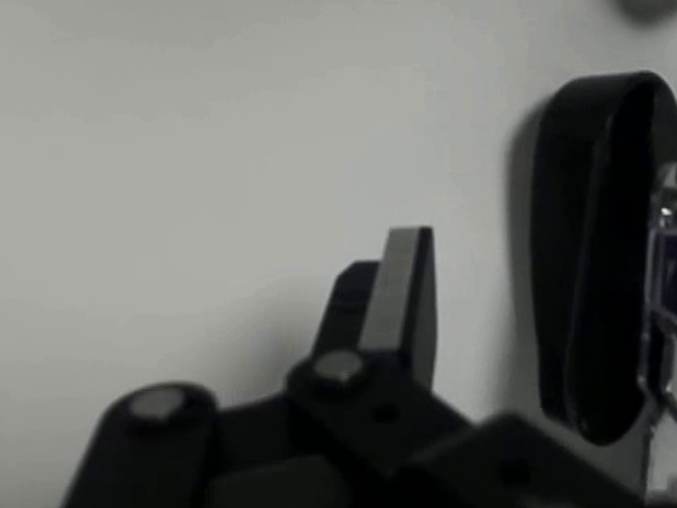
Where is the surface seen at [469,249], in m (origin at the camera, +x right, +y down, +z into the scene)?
(0.028, -0.001, 0.209)

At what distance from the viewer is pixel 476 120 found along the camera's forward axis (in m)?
0.20

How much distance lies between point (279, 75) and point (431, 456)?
12.5cm

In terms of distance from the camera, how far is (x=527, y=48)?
0.20 m

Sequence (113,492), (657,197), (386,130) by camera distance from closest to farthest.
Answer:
(113,492), (657,197), (386,130)

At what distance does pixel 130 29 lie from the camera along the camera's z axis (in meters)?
0.21

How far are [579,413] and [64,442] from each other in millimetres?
105

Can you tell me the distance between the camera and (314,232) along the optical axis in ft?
0.69

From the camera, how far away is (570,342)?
0.19 meters

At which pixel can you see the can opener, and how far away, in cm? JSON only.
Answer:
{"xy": [593, 262], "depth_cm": 18.4}

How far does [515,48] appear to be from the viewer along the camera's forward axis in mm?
202

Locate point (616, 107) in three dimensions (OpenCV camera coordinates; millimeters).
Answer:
(52, -27, 179)

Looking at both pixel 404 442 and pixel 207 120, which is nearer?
pixel 404 442

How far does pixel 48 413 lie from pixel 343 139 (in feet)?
0.27

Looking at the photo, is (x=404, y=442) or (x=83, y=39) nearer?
(x=404, y=442)

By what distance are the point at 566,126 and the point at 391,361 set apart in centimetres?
8.7

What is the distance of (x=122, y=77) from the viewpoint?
0.21 m

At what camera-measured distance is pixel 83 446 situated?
0.718ft
